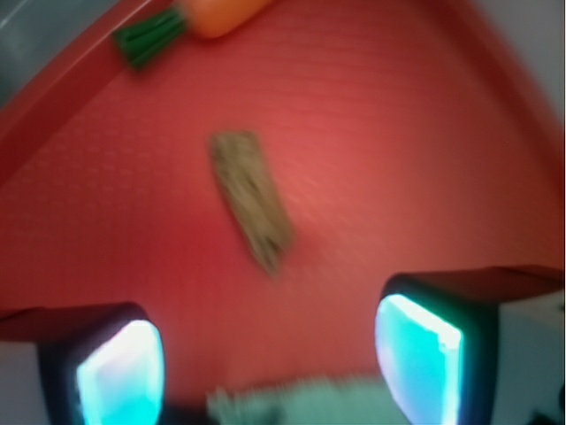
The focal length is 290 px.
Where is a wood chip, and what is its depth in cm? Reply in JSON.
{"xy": [242, 173], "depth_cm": 12.4}
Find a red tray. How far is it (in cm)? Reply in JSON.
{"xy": [413, 145], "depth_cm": 13.9}
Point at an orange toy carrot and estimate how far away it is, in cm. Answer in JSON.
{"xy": [209, 18], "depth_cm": 12.1}
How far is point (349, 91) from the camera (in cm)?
13.7
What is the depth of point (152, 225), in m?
0.13
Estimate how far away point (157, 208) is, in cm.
13.3
